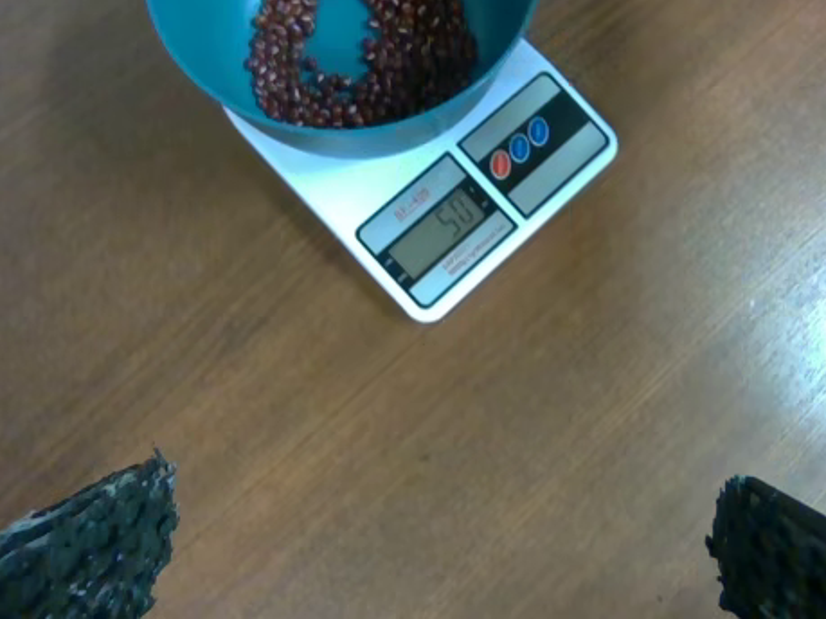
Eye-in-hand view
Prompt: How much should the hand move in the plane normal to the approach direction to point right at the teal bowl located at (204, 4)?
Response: Go 11.8 centimetres left and 7.6 centimetres up.

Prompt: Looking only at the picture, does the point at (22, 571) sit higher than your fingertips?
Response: No.

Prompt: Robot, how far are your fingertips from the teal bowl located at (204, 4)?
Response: roughly 27.4 centimetres

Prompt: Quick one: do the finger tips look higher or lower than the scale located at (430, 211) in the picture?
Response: The finger tips are lower in the picture.

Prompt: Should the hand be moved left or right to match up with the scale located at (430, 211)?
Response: From what I can see, left.

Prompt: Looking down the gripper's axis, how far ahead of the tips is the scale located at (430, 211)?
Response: Roughly 22.8 centimetres ahead of the tips.

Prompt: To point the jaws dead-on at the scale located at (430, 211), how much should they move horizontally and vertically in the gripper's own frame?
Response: It's 1.2 centimetres left and 2.4 centimetres down in the gripper's frame.

